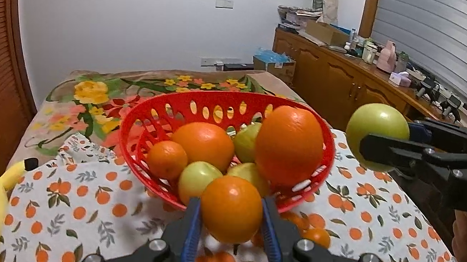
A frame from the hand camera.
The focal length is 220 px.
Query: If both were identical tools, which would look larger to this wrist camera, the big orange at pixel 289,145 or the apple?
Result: the apple
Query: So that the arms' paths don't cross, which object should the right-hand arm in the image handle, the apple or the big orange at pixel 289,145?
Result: the apple
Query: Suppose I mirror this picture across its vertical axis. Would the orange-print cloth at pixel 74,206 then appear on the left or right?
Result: right
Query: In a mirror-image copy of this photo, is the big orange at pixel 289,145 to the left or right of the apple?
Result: right
